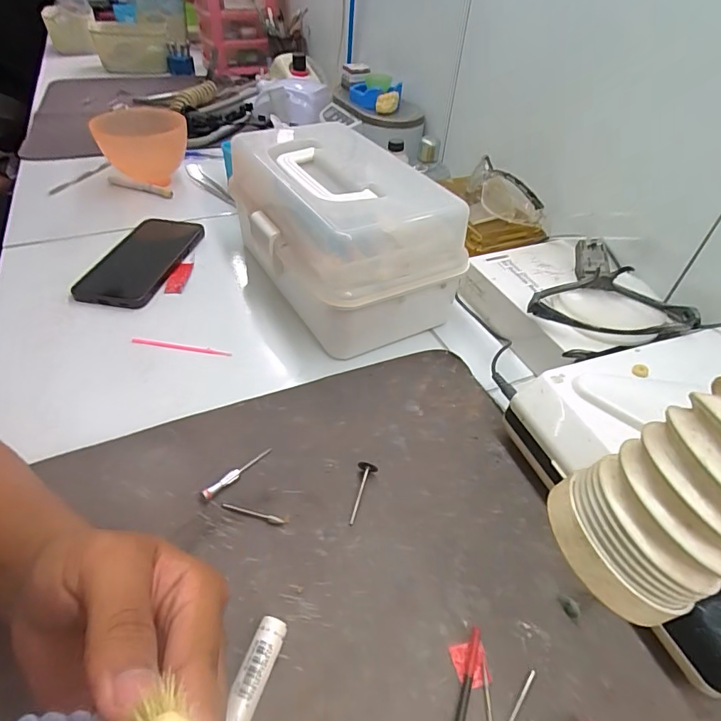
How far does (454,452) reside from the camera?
0.35 metres

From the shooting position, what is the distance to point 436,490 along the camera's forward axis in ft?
1.07

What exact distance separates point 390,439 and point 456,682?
0.16 meters

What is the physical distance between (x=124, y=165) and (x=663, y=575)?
698 millimetres

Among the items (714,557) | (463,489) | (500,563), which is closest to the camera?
(714,557)

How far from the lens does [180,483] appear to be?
0.32 metres

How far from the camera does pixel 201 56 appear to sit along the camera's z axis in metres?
1.12

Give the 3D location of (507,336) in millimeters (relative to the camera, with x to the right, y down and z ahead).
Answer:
(144, -23, 441)

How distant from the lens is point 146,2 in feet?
3.82

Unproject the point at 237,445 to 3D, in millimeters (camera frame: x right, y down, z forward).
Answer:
(-94, 65, 343)

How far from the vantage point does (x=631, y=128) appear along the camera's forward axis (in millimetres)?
1084

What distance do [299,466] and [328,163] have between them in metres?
0.30

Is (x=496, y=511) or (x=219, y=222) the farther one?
(x=219, y=222)

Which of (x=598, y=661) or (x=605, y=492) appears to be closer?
(x=605, y=492)

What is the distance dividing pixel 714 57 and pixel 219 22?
1.01 m

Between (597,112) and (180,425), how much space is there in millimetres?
1180

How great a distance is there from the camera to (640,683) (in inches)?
9.72

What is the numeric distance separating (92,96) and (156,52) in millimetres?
250

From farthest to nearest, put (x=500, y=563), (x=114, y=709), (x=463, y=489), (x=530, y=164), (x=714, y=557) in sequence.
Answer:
(x=530, y=164) → (x=463, y=489) → (x=500, y=563) → (x=714, y=557) → (x=114, y=709)

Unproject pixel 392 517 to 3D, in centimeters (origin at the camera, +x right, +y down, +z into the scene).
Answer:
(2.2, 10.9, 31.0)

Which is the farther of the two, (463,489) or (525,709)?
(463,489)

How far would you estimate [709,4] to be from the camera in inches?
30.66

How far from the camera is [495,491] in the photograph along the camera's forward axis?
0.33 meters
